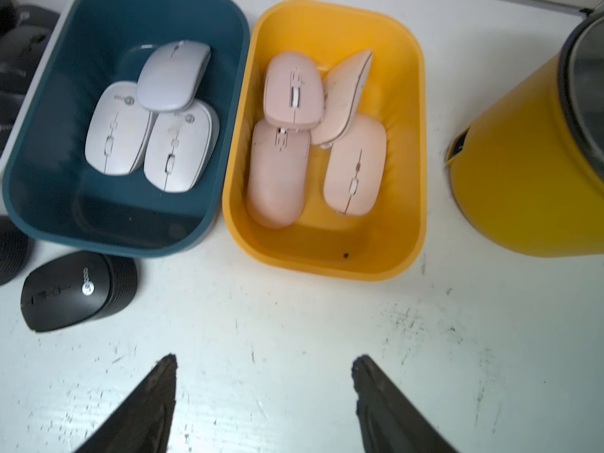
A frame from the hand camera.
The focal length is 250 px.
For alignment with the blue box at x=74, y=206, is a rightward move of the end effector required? no
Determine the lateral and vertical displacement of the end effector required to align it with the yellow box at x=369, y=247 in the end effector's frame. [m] right 0.103 m; down 0.047 m
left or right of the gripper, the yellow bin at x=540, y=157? right
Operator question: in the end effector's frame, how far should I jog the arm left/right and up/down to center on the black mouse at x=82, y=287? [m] left 0.154 m; down 0.050 m
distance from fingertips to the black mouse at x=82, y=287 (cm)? approx. 19.2 cm
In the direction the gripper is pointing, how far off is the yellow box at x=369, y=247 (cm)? approx. 15.7 cm
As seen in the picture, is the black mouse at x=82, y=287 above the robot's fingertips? yes
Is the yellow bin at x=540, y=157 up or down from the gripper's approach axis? up
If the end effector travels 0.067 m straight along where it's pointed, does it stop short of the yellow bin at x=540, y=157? yes
